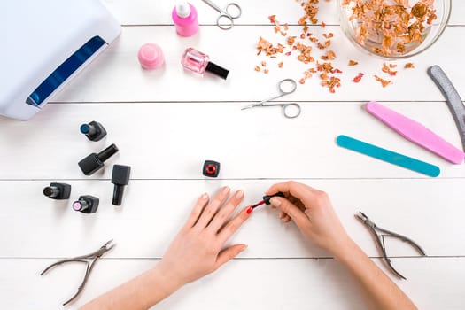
Let me know the depth of the nail polish brush at <267, 199>. 0.706 meters
Distance from camera to the point at <147, 28>: does it exceed 0.41 meters? (Y/N) Y
How far off is the nail polish bottle at <201, 64> from whoever took this picture? 0.722 meters
Estimate how far from the lens the cuticle scissors at <282, 94> is. 0.735 meters
Can you tell how far the small black bottle at <58, 191> is from the camera? 0.705 meters
